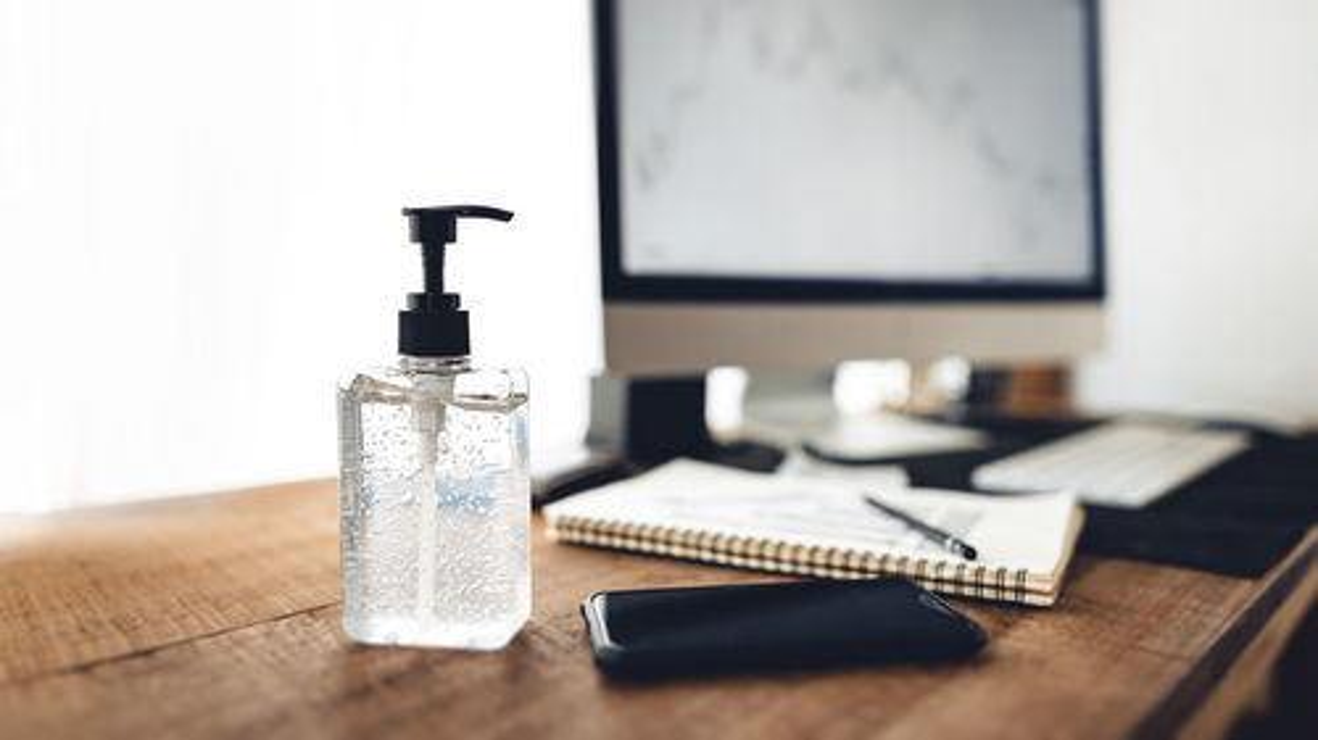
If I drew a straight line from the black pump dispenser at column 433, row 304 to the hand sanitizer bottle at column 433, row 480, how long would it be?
67 millimeters
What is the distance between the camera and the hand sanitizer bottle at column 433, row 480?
441 millimeters
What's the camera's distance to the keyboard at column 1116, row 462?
811 millimeters
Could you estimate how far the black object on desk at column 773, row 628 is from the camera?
422 millimeters
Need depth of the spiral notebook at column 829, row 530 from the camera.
546 millimeters
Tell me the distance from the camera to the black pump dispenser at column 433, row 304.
446 millimeters
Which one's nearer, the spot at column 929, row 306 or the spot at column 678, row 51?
the spot at column 678, row 51
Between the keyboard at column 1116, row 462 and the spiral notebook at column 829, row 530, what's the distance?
356 millimeters
